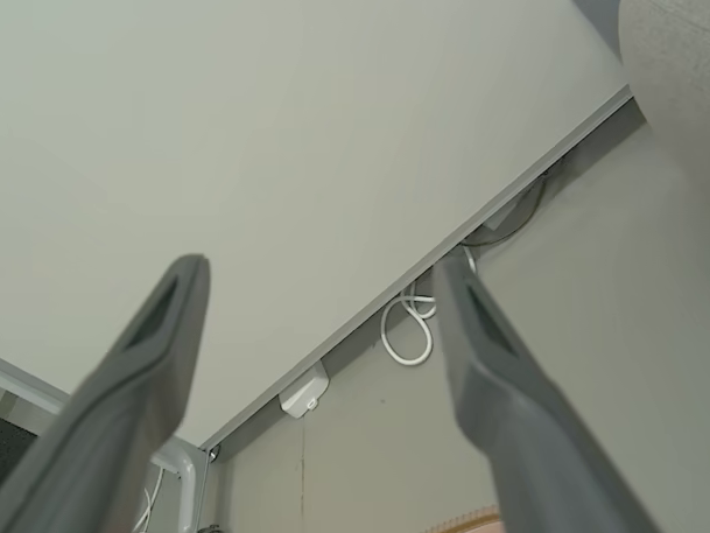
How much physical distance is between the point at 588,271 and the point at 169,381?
718mm

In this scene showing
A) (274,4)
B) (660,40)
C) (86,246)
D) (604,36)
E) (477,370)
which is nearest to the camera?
(477,370)

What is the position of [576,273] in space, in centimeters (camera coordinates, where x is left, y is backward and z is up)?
(-28.0, -73.8, -0.8)

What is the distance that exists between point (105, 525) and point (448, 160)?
744 mm

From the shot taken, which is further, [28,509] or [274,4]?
[274,4]

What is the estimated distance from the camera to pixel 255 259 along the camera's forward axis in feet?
2.71

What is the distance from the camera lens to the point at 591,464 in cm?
6.7

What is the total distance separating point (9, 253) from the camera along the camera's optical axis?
774mm

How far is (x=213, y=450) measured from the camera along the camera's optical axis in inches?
43.45

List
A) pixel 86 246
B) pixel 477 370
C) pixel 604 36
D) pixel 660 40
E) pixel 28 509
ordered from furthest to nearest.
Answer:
pixel 86 246 → pixel 604 36 → pixel 660 40 → pixel 477 370 → pixel 28 509

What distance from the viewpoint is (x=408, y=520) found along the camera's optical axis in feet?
2.35

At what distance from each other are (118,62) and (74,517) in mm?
691

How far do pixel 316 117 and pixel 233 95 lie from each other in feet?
0.35

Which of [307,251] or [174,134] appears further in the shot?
[307,251]

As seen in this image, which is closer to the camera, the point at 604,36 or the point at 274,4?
the point at 274,4

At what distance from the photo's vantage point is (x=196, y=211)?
0.77 metres

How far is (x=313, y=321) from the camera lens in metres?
0.91

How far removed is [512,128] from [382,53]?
0.674 feet

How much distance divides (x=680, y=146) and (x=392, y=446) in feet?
1.82

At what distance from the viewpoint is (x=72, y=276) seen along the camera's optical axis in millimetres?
808

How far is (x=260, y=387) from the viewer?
0.98m

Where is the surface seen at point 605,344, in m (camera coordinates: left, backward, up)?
(-0.280, -0.654, -0.087)

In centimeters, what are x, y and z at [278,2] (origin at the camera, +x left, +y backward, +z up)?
(8.9, -63.1, 30.0)
